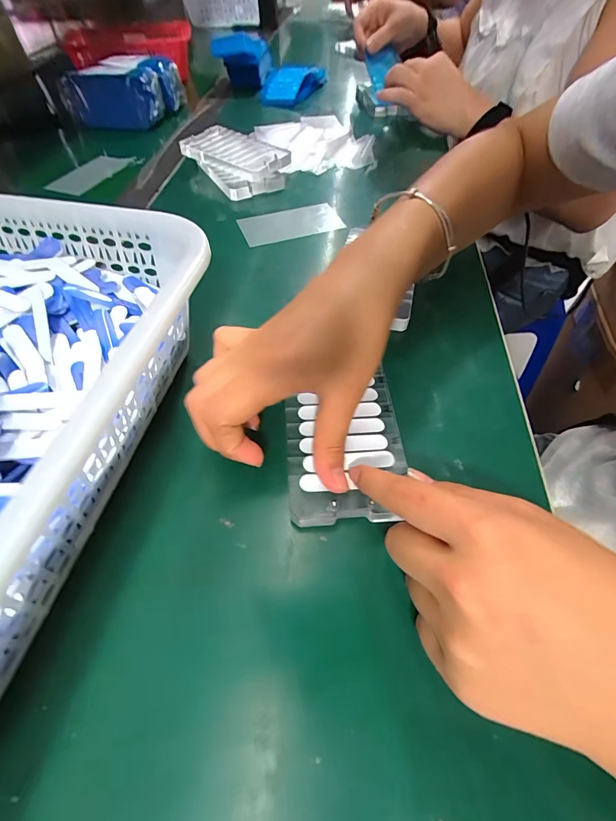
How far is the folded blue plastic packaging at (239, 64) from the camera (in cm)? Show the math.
Endpoints: (211, 52), (270, 52)
Real size: about 10.7 cm
Size in the image = 270 - 211 = 59 px
Focal length: about 370 px
Depth = focal length * real size / size in the image = 370 * 10.7 / 59 = 67.1 cm
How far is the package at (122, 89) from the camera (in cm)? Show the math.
Endpoints: (59, 91), (185, 91)
Real size: about 19.3 cm
Size in the image = 185 - 59 = 126 px
Depth = focal length * real size / size in the image = 370 * 19.3 / 126 = 56.7 cm
